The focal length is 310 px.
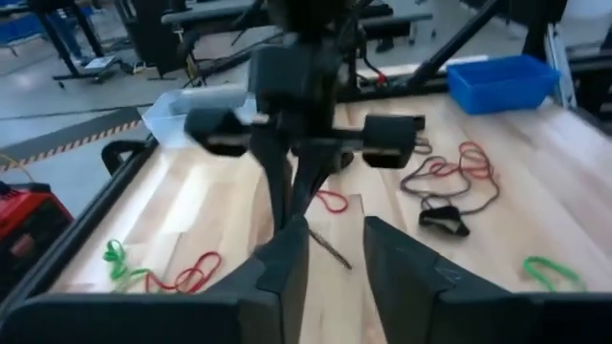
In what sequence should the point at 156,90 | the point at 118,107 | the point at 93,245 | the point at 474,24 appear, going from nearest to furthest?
the point at 93,245
the point at 474,24
the point at 118,107
the point at 156,90

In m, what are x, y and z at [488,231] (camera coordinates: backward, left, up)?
(-0.336, -0.196, -0.062)

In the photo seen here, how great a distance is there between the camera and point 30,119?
3062 millimetres

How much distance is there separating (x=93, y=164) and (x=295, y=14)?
8.291 feet

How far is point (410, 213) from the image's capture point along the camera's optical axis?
1.219 feet

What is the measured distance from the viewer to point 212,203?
1.412ft

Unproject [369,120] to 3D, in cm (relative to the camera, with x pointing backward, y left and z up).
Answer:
(-23.5, -4.6, 4.1)

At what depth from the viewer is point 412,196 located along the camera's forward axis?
1.292 ft

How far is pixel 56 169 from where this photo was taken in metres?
2.223

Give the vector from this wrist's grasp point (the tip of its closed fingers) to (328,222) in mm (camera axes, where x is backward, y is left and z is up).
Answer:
(-267, -14, -38)

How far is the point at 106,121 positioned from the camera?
111.22 inches

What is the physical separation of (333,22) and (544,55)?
52.4 cm

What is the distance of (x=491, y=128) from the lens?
1.615ft

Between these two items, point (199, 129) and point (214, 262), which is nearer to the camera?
point (199, 129)

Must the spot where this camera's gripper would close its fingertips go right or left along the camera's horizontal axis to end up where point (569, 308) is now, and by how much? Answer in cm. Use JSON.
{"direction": "right", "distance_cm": 2.0}

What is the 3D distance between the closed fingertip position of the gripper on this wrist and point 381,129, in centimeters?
13.9

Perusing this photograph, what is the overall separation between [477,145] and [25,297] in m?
0.589

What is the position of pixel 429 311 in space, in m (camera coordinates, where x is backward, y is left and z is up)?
(-0.060, -0.024, -0.027)

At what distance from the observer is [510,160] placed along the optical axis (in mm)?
426

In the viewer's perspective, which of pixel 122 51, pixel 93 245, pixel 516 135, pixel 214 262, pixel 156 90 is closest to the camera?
pixel 214 262

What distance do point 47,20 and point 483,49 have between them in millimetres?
4601

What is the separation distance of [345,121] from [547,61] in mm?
373

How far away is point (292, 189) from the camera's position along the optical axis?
24.3 cm

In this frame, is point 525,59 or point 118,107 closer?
point 525,59

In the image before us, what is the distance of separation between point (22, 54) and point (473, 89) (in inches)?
266.00

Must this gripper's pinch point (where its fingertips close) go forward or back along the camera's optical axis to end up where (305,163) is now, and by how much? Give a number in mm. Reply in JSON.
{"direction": "forward", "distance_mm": 132}

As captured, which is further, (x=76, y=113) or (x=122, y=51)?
(x=122, y=51)
